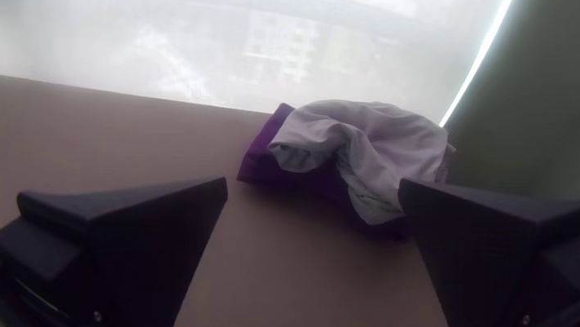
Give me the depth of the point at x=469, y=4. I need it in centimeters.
51.1 cm.

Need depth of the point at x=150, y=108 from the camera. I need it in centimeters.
48.0 cm.

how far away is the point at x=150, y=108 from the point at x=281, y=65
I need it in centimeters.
35.6 cm.

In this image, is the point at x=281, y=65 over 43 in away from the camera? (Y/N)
N.

